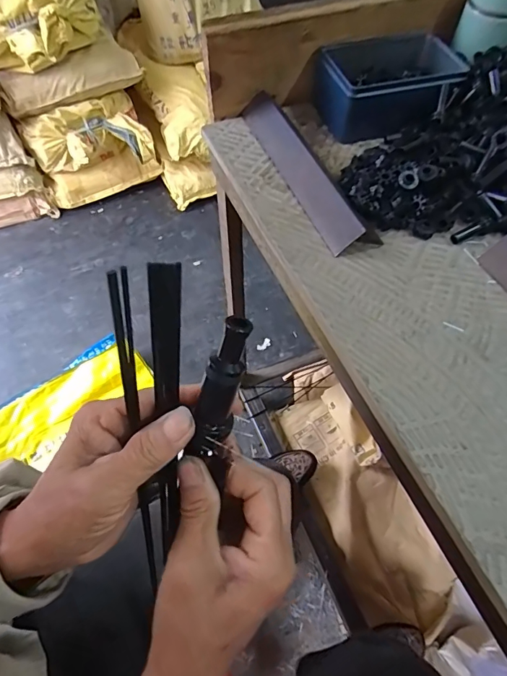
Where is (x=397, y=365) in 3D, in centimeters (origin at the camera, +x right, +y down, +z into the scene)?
(11.1, 2.1, 33.3)

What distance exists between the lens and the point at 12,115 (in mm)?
1390

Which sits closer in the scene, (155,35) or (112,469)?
(112,469)

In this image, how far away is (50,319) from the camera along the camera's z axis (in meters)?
1.361

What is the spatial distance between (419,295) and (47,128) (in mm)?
1452

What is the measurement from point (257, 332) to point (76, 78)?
3.192 ft

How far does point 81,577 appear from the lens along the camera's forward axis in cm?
39.2

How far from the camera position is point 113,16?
1.695 meters

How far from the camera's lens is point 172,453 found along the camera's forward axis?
0.702 feet

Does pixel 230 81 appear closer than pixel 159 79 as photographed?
Yes

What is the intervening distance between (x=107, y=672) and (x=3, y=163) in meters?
1.507

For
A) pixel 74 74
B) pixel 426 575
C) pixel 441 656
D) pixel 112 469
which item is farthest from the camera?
pixel 74 74

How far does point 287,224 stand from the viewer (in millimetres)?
417

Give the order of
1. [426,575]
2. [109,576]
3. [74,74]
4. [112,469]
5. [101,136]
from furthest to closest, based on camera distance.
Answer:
[101,136]
[74,74]
[426,575]
[109,576]
[112,469]

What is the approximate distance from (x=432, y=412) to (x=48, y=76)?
1.533m

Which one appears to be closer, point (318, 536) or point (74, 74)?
point (318, 536)

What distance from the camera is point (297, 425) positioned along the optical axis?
1.021 m

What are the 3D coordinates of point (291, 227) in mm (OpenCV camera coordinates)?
(36, -106, 414)

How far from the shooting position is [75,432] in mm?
218

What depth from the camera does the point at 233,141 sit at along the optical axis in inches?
19.20

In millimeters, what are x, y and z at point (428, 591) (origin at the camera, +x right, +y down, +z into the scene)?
(362, 525, 892)

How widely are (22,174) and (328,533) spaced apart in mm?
1455

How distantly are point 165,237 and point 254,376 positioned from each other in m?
0.744
